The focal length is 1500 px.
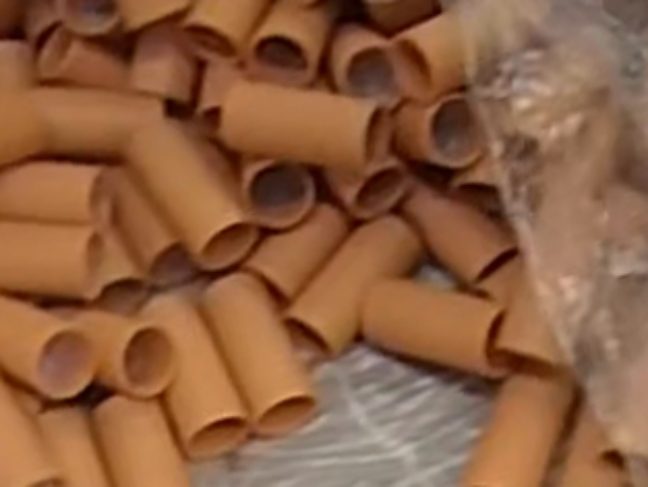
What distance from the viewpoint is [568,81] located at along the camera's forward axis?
406 mm

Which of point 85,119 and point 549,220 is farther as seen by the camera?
point 85,119

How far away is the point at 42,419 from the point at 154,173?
0.264ft

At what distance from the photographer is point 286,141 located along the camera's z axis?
0.430m

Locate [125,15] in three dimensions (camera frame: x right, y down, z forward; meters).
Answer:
(-0.058, -0.066, 0.444)

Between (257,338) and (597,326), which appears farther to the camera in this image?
(257,338)

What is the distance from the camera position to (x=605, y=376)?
38.8cm

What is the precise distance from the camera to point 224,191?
0.440 meters

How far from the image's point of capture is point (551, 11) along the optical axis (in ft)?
1.351

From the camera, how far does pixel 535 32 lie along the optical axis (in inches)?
16.04

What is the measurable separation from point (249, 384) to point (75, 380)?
0.162ft

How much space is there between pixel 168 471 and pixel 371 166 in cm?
10.4

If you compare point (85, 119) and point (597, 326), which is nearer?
point (597, 326)

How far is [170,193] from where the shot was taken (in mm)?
447

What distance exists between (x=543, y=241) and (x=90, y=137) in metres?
0.143

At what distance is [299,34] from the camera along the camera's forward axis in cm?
44.3

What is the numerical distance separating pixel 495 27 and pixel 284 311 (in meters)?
0.104

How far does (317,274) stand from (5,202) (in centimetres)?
9.4

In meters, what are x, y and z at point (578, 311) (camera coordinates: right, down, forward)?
(0.066, 0.018, 0.390)

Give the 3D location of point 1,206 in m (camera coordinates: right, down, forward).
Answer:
(-0.093, -0.011, 0.438)

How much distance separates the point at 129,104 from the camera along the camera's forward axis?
0.460 meters
